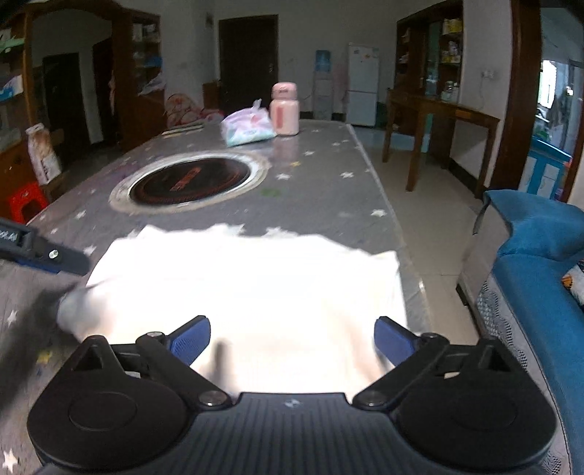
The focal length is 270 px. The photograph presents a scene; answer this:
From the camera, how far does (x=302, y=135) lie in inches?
28.42

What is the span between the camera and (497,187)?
5.817 feet

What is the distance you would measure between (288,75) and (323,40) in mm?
901

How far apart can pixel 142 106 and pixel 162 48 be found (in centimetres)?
109.6

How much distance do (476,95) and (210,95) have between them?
3766 millimetres

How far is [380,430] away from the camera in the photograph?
0.044 meters

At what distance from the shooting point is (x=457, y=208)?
6.109ft

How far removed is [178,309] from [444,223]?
1.889 meters

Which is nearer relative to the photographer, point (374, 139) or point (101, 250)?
point (101, 250)

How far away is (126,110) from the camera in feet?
9.474

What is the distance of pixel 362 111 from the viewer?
386.9 centimetres

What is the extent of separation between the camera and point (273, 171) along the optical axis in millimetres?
477

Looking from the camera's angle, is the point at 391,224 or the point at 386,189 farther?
the point at 386,189

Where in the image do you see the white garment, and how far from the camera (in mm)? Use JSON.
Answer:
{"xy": [248, 292], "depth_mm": 211}

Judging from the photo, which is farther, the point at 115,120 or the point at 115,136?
the point at 115,136

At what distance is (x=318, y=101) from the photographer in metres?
4.134

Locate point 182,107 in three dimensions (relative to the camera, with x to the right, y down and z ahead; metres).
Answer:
(-1.687, -2.241, 3.516)

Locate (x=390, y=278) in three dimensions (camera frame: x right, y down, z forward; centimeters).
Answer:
(8.2, 2.2, 21.4)
